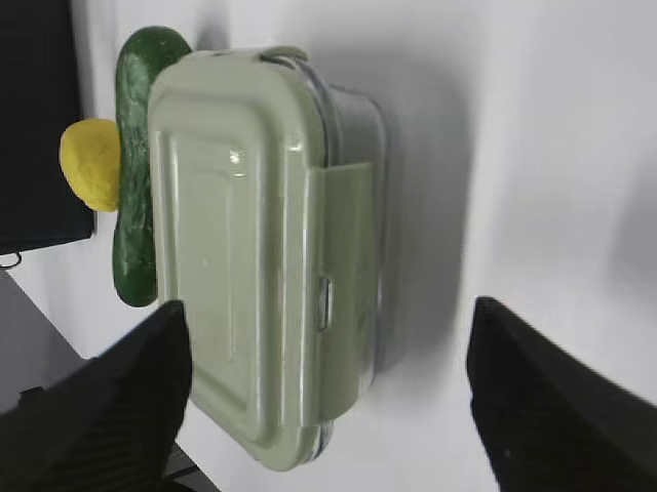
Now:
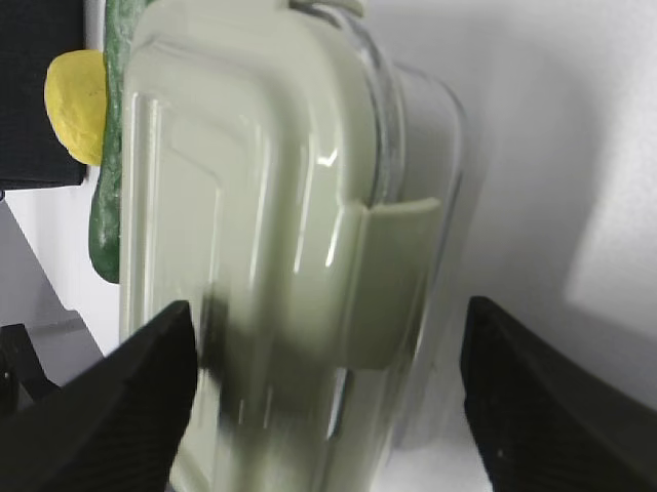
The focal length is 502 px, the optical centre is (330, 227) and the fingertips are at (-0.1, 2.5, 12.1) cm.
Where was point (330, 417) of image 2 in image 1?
[320, 312]
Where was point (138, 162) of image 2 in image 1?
[164, 179]
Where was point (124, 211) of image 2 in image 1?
[156, 220]
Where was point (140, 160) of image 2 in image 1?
[166, 177]
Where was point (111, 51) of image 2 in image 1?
[123, 112]
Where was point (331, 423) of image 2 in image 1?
[322, 317]
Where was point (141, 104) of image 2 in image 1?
[163, 138]
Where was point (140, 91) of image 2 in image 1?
[161, 130]
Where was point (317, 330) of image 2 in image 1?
[302, 258]
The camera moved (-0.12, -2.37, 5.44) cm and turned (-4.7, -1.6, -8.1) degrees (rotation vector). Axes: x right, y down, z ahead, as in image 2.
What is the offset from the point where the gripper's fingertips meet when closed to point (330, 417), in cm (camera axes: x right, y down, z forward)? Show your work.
Same point in image 1: (320, 312)
Lens distortion: small
Corrected for the turn = (320, 312) rotated by (4.7, 1.6, 8.1) degrees = (325, 269)
Disparity in y = 269 - 417 = -148 px
Pixels from centre = 269 - 227 = 42 px
Depth = (focal length × move down - pixels from centre × move ahead) / disparity = (502 × (-2.37) - 42 × 5.44) / (-148) = (-1189.74 - 228.48) / (-148) = -1418.22 / (-148) = 9.6 cm
Right of the camera = (x - centre x) × depth / focal length = (330 - 330) × 9.6 / 502 = 0.0 cm
Down from the camera = (y - centre y) × depth / focal length = (417 - 227) × 9.6 / 502 = 3.6 cm
From the fingertips = (right, down, depth) - fingertips = (0.0, 3.6, 9.6) - (-0.1, 2.5, 12.1) = (0.1, 1.1, -2.5) cm
Is that point where the fingertips would close? maybe
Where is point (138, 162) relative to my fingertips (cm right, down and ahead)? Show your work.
Same point in image 1: (164, 179)
Lens distortion: small
Corrected for the turn = (164, 179) rotated by (4.7, 1.6, 8.1) degrees = (189, 116)
Disparity in x = 189 - 138 = 51 px
Pixels from centre = 189 - 330 = -141 px
Depth = (focal length × move right - pixels from centre × move ahead) / disparity = (502 × (-0.12) - (-141) × 5.44) / 51 = (-60.24 - (-767.04)) / 51 = 706.8 / 51 = 13.9 cm
Right of the camera = (x - centre x) × depth / focal length = (138 - 330) × 13.9 / 502 = -5.3 cm
Down from the camera = (y - centre y) × depth / focal length = (162 - 227) × 13.9 / 502 = -1.8 cm
From the fingertips = (right, down, depth) - fingertips = (-5.3, -1.8, 13.9) - (-0.1, 2.5, 12.1) = (-5.2, -4.3, 1.8) cm
Is that point where the fingertips would close? no
